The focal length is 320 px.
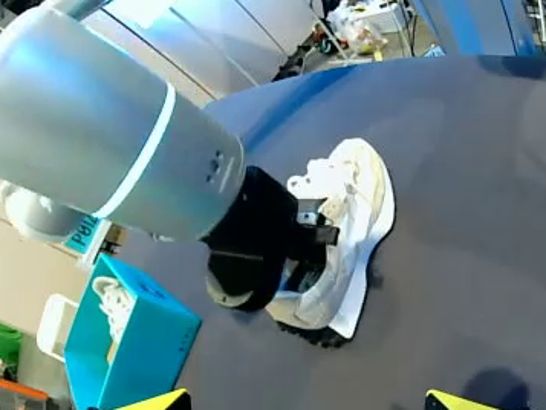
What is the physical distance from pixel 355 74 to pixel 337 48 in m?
2.110

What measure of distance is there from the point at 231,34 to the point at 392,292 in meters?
2.562

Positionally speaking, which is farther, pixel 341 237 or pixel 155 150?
pixel 341 237

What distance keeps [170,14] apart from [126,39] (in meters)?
0.357

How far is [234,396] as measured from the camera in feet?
1.379

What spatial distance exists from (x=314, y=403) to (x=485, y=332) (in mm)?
222

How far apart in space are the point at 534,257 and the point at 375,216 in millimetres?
201

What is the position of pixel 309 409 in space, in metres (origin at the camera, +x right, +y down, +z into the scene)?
(0.041, 0.248, 0.337)

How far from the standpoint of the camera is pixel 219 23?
227.9cm

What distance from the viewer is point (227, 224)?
242mm

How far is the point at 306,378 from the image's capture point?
365mm

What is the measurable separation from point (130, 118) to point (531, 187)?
1.341ft

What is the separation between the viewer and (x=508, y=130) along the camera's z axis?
0.359m

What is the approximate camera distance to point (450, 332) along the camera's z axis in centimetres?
28.4

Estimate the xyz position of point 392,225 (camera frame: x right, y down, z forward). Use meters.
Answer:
(0.157, 0.024, 0.407)

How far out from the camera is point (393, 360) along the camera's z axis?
1.012 feet

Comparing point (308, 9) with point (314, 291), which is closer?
point (314, 291)

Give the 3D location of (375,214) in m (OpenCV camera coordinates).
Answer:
(0.126, 0.010, 0.389)

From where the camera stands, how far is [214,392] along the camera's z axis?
451mm

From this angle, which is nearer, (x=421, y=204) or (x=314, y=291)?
(x=314, y=291)

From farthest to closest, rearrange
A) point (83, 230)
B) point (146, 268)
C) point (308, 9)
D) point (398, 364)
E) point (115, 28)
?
1. point (308, 9)
2. point (115, 28)
3. point (83, 230)
4. point (146, 268)
5. point (398, 364)

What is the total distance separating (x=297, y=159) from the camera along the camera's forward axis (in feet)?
2.040

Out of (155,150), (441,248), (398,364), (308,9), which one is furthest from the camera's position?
(308,9)
